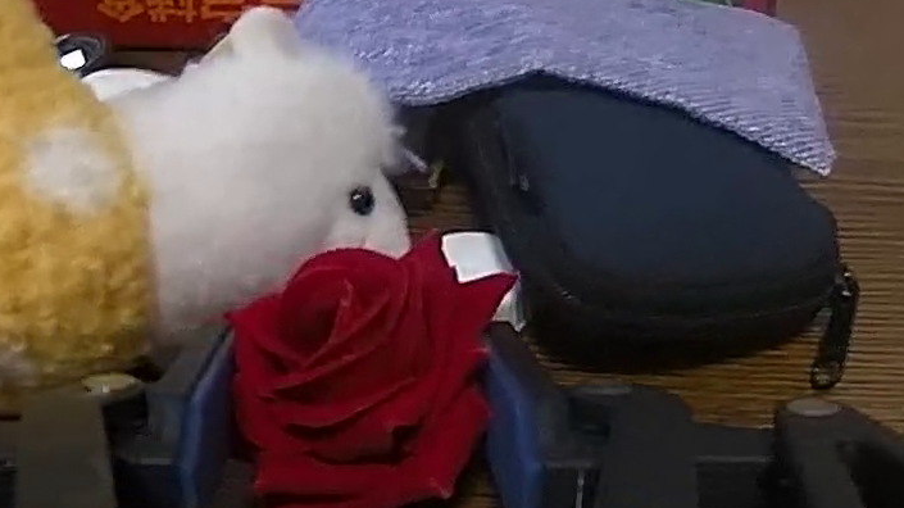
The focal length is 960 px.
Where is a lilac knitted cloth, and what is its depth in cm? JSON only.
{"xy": [437, 33], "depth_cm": 23.5}
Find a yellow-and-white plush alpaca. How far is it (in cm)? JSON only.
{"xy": [53, 231], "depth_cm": 16.1}
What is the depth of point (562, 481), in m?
0.091
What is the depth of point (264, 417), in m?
0.129
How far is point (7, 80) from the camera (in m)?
0.172
